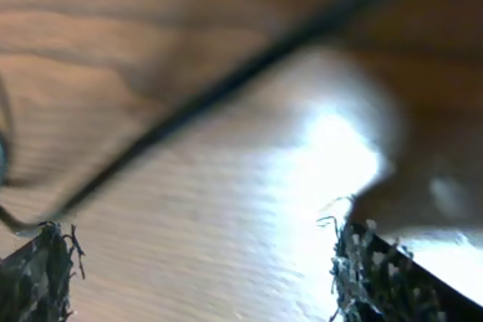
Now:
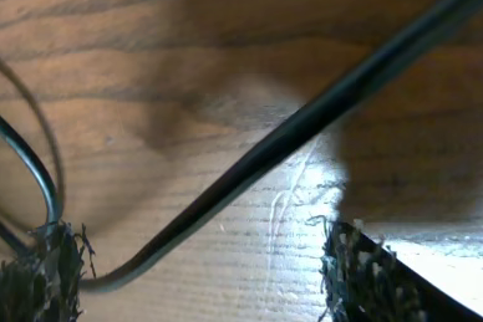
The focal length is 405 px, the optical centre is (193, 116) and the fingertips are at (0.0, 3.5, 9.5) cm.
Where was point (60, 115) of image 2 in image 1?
[12, 68]
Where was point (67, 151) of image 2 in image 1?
[20, 102]
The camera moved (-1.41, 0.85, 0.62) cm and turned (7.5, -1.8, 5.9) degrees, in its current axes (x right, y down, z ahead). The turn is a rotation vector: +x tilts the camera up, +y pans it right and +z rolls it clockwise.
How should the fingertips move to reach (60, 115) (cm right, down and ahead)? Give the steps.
Match in image 1: (12, 68)
Lens distortion: small
Corrected for the turn = (12, 68) rotated by (-7.5, 1.8, -5.9) degrees = (27, 139)
Parallax in x = 27 - 60 = -33 px
Pixels from centre = 27 - 193 = -166 px
Depth = (focal length · move right - pixels from centre · move ahead) / parallax = (405 · (-1.41) - (-166) · 0.62) / (-33) = (-571.05 - (-102.92)) / (-33) = -468.13 / (-33) = 14.2 cm
Right of the camera = (x - centre x) · depth / focal length = (60 - 193) · 14.2 / 405 = -4.7 cm
Down from the camera = (y - centre y) · depth / focal length = (115 - 116) · 14.2 / 405 = 0.0 cm
Offset = (right, down, depth) - fingertips = (-4.7, 0.0, 14.2) - (0.0, 3.5, 9.5) = (-4.7, -3.5, 4.7) cm
Between the fingers? no
